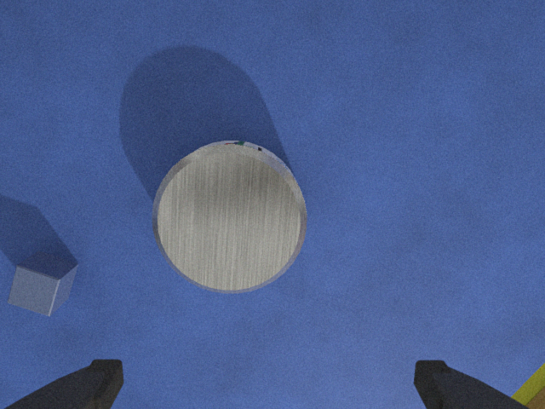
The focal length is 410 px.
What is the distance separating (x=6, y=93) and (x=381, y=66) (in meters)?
0.217

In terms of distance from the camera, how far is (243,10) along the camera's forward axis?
0.230 meters

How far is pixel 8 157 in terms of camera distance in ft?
0.808

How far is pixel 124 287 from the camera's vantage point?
0.267 metres

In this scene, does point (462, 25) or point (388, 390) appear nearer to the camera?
point (462, 25)

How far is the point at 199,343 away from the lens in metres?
0.277

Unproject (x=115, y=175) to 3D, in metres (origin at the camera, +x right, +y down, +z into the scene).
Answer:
(-0.095, -0.018, 0.250)

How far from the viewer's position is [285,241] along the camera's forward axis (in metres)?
0.225

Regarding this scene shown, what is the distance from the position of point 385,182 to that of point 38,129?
0.210 m

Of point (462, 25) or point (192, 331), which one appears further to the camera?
point (192, 331)

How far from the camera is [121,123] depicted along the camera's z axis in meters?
0.243

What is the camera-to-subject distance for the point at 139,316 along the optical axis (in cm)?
27.2

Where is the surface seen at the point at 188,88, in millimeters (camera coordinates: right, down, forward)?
(-49, -68, 239)

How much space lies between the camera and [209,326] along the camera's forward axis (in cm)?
27.4

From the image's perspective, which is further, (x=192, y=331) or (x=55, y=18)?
(x=192, y=331)

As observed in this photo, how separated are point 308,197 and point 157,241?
3.69 inches

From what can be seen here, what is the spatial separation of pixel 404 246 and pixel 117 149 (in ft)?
0.616
